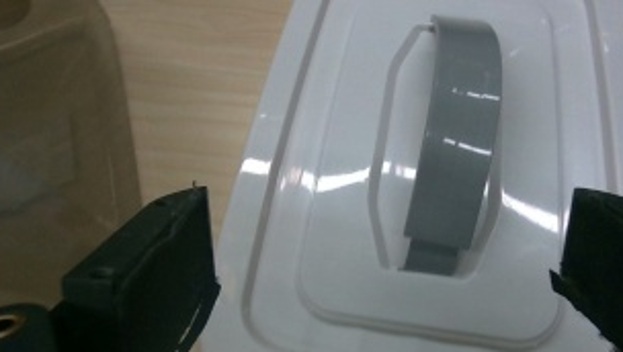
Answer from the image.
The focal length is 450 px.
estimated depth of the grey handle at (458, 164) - 6.0 inches
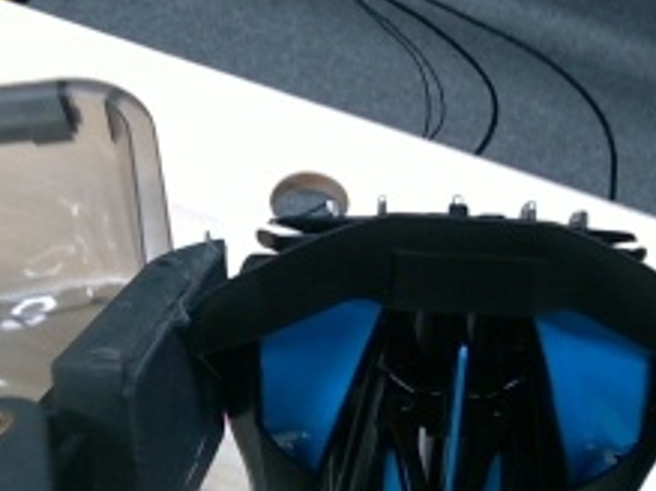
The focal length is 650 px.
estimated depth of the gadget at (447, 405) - 3.4 inches
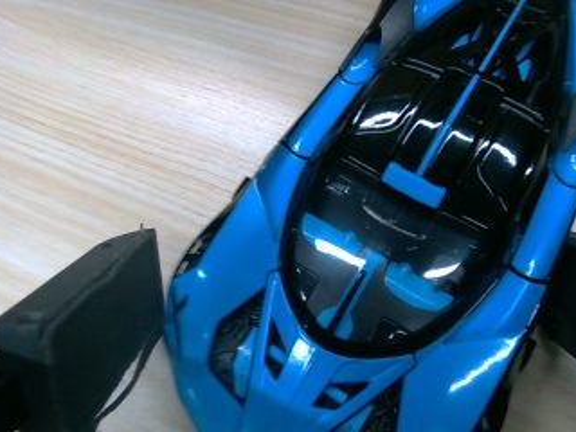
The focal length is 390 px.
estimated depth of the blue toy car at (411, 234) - 3.0 inches
